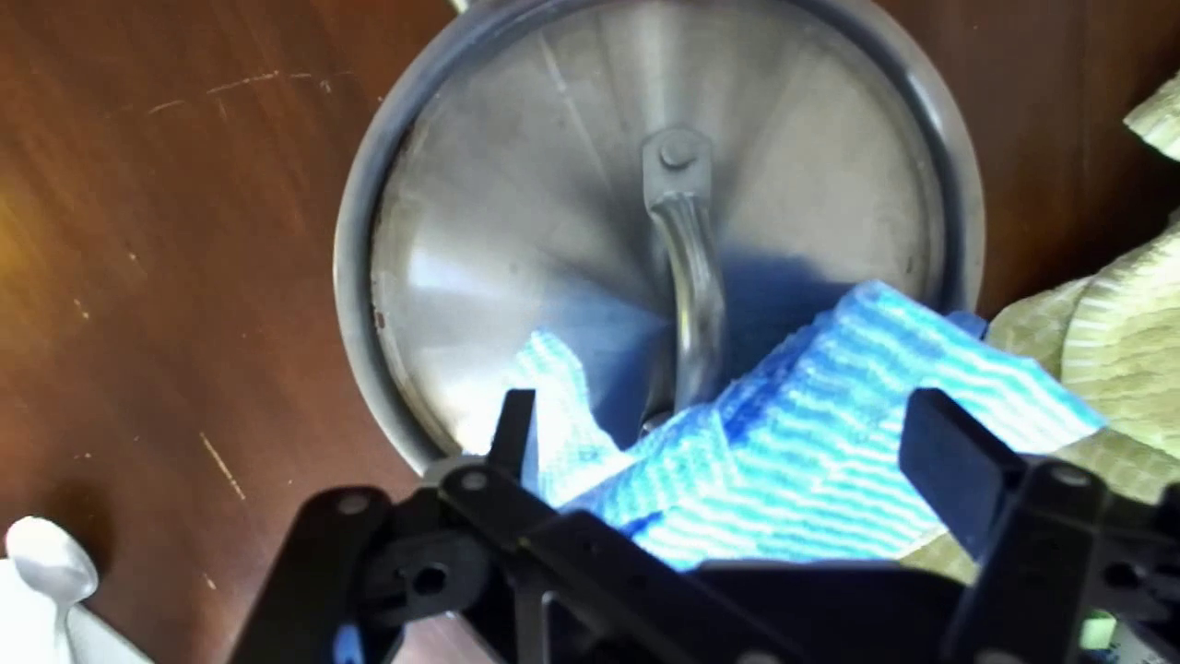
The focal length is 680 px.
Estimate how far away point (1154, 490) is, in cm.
30.3
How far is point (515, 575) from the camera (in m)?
0.095
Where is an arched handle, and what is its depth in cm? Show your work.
Position in the image: (694, 277)
Edge pixels: (674, 127), (696, 403)
Size in pixels = sqrt((696 - 674)^2 + (403 - 127)^2) = 277 px
Physical size: about 7.2 cm
Depth = focal length * physical size / size in pixels = 680 * 7.2 / 277 = 17.7 cm
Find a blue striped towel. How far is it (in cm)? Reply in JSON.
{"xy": [811, 452], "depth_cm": 16.3}
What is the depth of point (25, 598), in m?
0.307
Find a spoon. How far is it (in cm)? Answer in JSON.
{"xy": [54, 565], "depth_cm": 30.1}
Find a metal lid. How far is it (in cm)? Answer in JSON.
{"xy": [517, 175], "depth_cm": 18.5}
